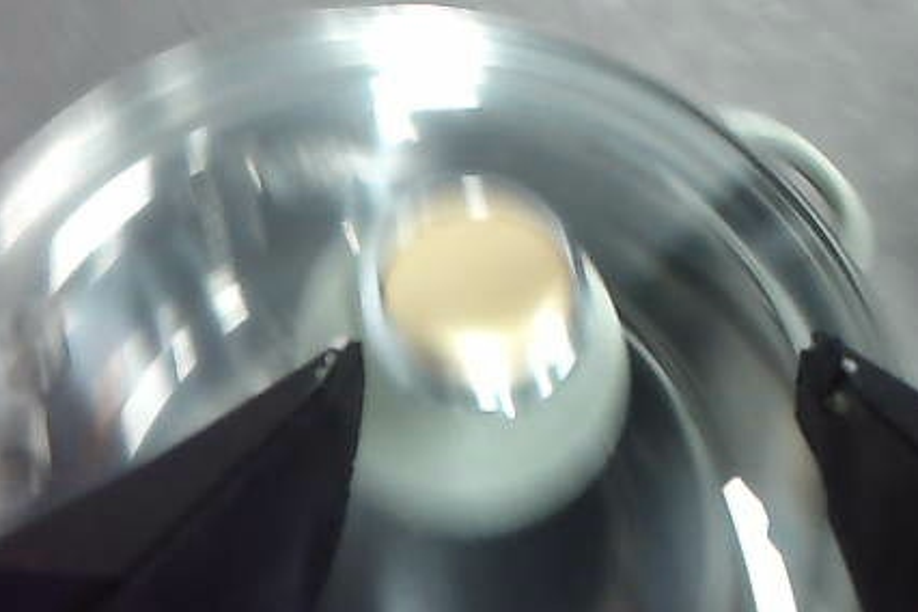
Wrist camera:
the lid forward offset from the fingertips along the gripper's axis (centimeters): 17.7
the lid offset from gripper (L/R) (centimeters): left by 3.6
